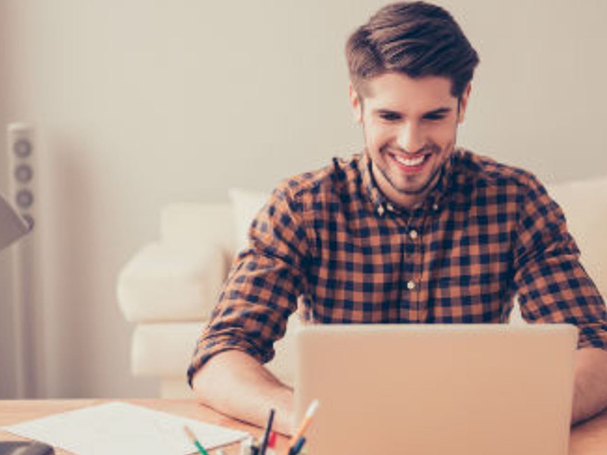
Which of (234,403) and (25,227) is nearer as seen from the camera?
(25,227)

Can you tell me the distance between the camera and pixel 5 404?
1.29 meters

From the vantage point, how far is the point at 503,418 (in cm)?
95

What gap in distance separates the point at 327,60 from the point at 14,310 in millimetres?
1397

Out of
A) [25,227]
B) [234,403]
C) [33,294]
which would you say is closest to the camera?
[25,227]

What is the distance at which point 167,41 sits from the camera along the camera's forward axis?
3408mm

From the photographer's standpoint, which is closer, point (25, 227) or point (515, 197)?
point (25, 227)

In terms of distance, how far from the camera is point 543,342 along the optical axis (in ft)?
3.04

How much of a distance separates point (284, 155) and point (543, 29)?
102 cm

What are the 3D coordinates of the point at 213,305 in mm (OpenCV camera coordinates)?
(-276, 239, 2926)

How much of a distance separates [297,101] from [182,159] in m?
0.47

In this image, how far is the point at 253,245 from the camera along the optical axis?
5.25 feet

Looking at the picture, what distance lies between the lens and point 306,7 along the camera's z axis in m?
3.37

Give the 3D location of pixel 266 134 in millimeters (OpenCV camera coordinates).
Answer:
(-134, -336, 3438)

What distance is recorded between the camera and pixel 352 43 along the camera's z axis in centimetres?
159

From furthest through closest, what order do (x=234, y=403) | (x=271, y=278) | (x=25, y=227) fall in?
(x=271, y=278) > (x=234, y=403) > (x=25, y=227)

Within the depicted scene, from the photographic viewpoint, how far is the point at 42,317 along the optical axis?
3.40m

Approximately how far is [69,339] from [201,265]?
0.89 meters

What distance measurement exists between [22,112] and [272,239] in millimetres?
2142

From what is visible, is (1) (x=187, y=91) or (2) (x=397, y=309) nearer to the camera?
(2) (x=397, y=309)

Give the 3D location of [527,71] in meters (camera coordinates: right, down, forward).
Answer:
(0.80, -0.56, 3.36)

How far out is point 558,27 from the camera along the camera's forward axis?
333 cm

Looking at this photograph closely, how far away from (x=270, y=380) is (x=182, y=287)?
159cm
